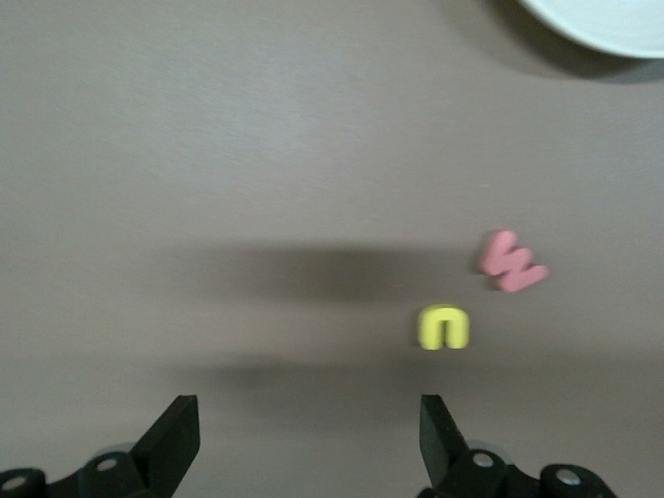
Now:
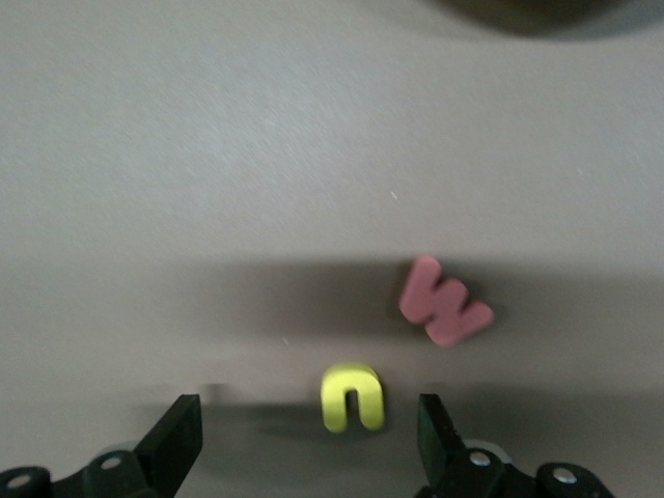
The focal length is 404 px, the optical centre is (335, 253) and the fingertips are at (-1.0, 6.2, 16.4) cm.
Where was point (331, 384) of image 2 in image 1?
[428, 318]
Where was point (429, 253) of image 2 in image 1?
[506, 227]
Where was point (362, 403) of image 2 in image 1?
[454, 329]
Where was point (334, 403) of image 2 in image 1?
[430, 330]
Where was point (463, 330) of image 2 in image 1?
[526, 282]
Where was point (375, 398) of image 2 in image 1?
[463, 326]
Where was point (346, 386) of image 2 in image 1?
[440, 319]
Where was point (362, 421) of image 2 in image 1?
[453, 342]
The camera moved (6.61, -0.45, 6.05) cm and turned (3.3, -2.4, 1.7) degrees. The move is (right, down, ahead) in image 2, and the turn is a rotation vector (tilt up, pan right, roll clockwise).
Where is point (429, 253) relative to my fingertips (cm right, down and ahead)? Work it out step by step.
Match in image 1: (506, 227)
Lens distortion: small
With the camera's turn undone = (506, 227) rotated by (-3.3, 2.4, -1.7) degrees = (525, 245)
Disparity in x = 525 − 429 = 96 px
Pixels from centre = 525 − 335 = 190 px
Depth = (focal length × move right − pixels from centre × move ahead) ÷ disparity = (404 × 6.61 − 190 × 6.05) ÷ 96 = (2670.44 − 1149.5) ÷ 96 = 1520.94 ÷ 96 = 15.8 cm
Right of the camera = (x − centre x) × depth ÷ focal length = (429 − 335) × 15.8 ÷ 404 = 3.7 cm
Down from the camera = (y − centre y) × depth ÷ focal length = (253 − 253) × 15.8 ÷ 404 = 0.0 cm
From the fingertips = (right, down, depth) − fingertips = (3.7, 0.0, 15.8) − (-1.0, 6.2, 16.4) = (4.7, -6.2, -0.6) cm
Would closing now pinch that exact spot? no
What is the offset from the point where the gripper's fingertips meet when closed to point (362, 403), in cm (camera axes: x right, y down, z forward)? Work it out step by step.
Match in image 1: (454, 329)
Lens distortion: small
With the camera's turn undone = (454, 329) rotated by (-3.3, 2.4, -1.7) degrees = (477, 351)
Disparity in x = 477 − 362 = 115 px
Pixels from centre = 477 − 335 = 142 px
Depth = (focal length × move right − pixels from centre × move ahead) ÷ disparity = (404 × 6.61 − 142 × 6.05) ÷ 115 = (2670.44 − 859.1) ÷ 115 = 1811.34 ÷ 115 = 15.8 cm
Right of the camera = (x − centre x) × depth ÷ focal length = (362 − 335) × 15.8 ÷ 404 = 1.1 cm
Down from the camera = (y − centre y) × depth ÷ focal length = (403 − 253) × 15.8 ÷ 404 = 5.9 cm
From the fingertips = (right, down, depth) − fingertips = (1.1, 5.9, 15.8) − (-1.0, 6.2, 16.4) = (2.1, -0.3, -0.6) cm
Would closing now pinch that exact spot? maybe
